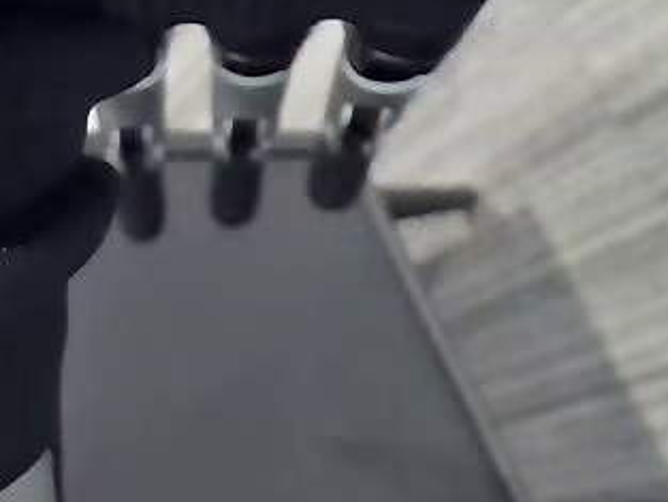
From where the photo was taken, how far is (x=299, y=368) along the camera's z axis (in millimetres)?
387

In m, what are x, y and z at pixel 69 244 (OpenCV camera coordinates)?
(-0.025, -0.001, 0.058)

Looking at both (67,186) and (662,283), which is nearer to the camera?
(67,186)

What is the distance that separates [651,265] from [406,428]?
0.331 metres

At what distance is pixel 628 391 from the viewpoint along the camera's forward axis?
2.227 feet

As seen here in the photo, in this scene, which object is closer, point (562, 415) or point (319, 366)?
point (319, 366)

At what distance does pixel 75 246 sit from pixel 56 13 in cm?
2.1

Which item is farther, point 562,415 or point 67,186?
point 562,415

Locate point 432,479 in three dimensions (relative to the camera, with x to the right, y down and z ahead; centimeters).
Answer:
(6.1, 14.8, 43.1)

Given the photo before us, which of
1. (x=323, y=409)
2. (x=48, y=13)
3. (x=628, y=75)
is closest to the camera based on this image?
(x=48, y=13)

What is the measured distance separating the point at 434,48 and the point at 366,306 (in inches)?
14.29

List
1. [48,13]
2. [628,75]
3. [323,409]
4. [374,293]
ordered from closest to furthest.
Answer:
[48,13] → [323,409] → [374,293] → [628,75]

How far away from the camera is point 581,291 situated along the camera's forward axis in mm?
690

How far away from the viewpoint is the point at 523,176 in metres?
0.704

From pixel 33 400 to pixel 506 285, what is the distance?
69.9 cm

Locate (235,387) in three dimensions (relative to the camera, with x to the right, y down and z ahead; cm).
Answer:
(-5.2, 7.4, 34.2)

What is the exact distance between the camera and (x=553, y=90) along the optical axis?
676 mm

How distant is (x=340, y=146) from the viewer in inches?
6.35

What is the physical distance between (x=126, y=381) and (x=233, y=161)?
0.545 feet

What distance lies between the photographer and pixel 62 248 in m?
0.057

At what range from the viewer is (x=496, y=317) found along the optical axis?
74.4cm

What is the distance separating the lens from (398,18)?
8.9cm

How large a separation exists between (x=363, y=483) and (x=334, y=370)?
0.226 feet
